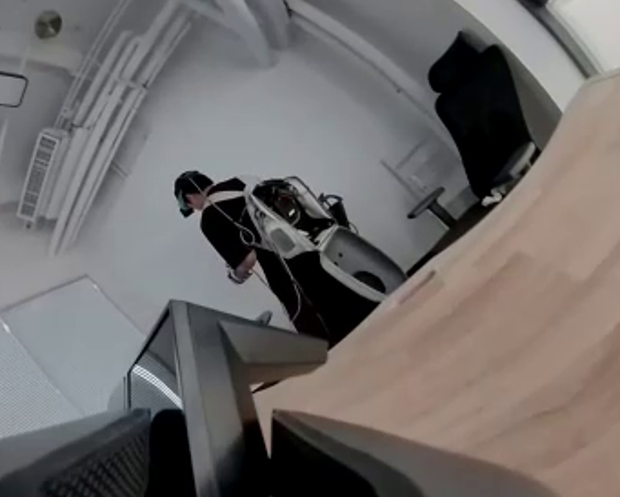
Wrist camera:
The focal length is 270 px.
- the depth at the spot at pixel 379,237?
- Estimated at 2182 mm.
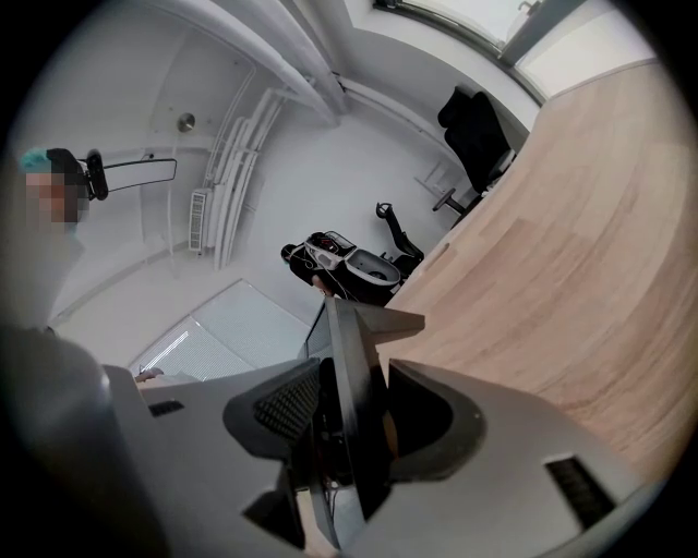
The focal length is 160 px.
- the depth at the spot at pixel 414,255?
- Estimated at 1591 mm.
